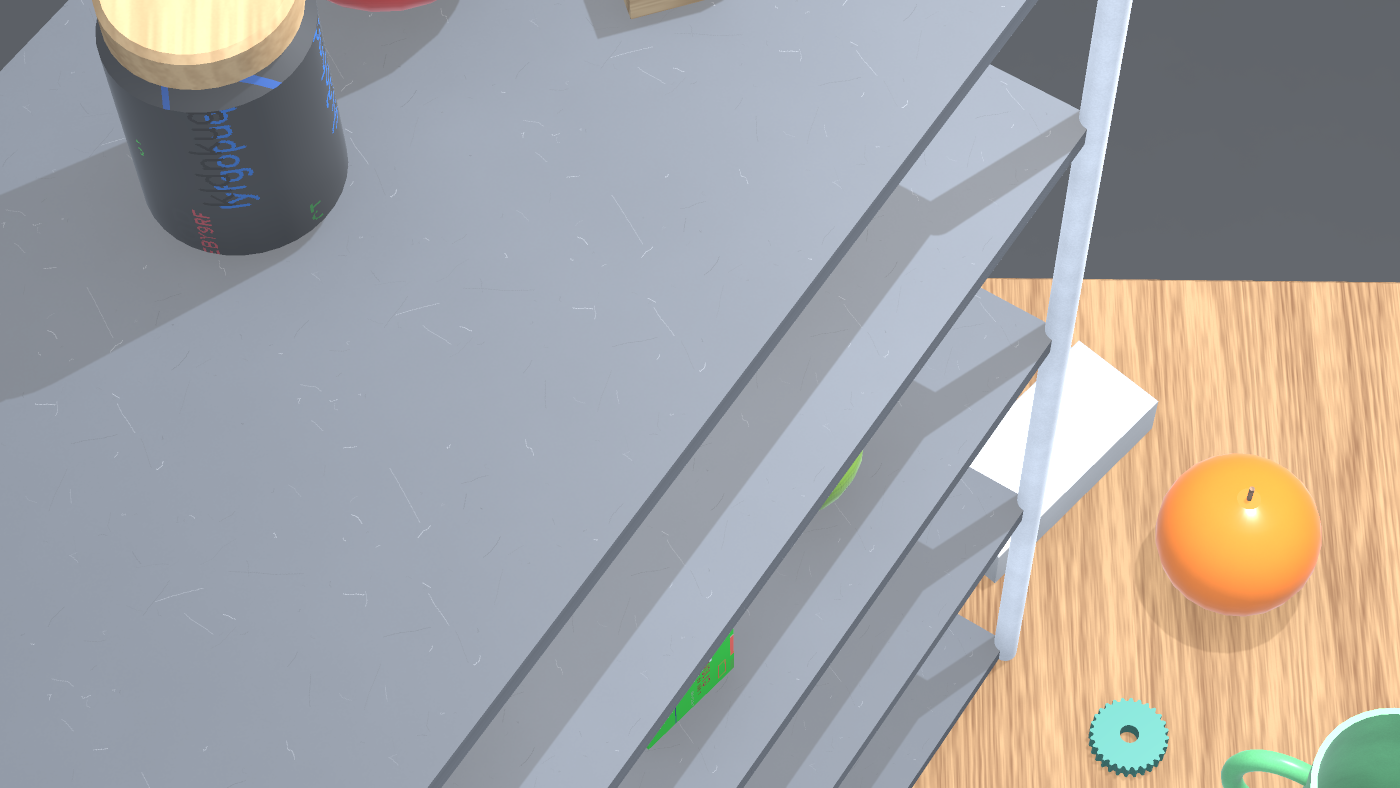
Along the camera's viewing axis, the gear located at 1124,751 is 1.40 m out.
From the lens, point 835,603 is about 1.12 m away.
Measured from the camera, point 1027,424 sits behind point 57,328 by 0.62 m.
